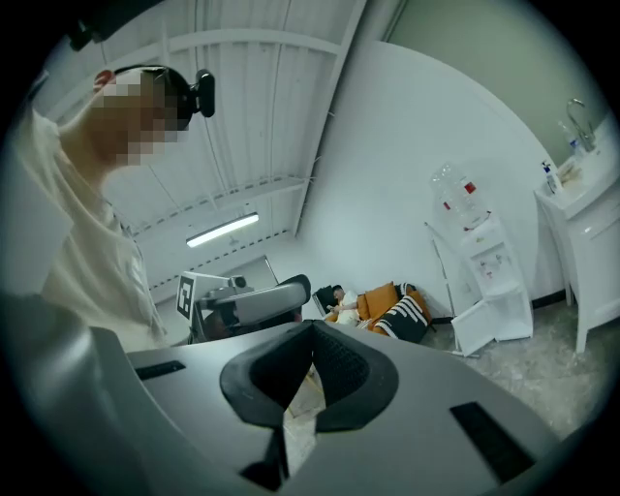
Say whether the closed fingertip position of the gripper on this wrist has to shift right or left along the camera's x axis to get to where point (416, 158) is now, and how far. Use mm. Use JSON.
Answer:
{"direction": "right", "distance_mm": 875}

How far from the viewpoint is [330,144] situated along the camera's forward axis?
1720 millimetres

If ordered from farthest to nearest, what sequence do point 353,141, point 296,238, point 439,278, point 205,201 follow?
point 296,238
point 205,201
point 353,141
point 439,278

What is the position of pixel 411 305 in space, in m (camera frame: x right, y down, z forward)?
(0.955, 0.546, 1.211)

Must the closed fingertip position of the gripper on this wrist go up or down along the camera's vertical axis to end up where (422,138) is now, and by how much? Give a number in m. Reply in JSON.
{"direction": "up", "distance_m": 0.939}

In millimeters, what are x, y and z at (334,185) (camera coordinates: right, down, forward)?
(319, -936, 2018)

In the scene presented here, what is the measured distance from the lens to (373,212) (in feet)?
5.322

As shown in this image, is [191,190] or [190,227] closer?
[191,190]

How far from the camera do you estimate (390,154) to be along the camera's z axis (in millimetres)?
1137

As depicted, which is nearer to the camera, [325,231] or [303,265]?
[325,231]

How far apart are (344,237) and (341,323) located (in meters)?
1.288

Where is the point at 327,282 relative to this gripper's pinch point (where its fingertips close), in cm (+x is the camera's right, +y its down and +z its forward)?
(37.6, 75.6, 340.7)

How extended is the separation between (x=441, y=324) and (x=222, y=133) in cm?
321.1

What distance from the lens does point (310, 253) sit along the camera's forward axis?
12.524ft

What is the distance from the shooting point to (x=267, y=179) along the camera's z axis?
7.056 ft

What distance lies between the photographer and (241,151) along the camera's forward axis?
4.954ft

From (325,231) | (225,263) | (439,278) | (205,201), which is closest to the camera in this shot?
(439,278)

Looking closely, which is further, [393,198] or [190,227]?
[190,227]

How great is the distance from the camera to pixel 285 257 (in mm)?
3828

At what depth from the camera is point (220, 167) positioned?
4.978ft

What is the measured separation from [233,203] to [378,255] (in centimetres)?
216.6

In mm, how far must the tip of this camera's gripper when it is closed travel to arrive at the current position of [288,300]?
33

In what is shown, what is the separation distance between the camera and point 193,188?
5.016 feet

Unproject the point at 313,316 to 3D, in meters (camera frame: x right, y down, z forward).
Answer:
(0.011, 1.546, 3.195)

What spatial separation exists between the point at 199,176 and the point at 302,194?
1719 mm

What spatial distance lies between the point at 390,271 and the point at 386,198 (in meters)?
0.904

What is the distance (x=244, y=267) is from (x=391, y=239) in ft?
11.554
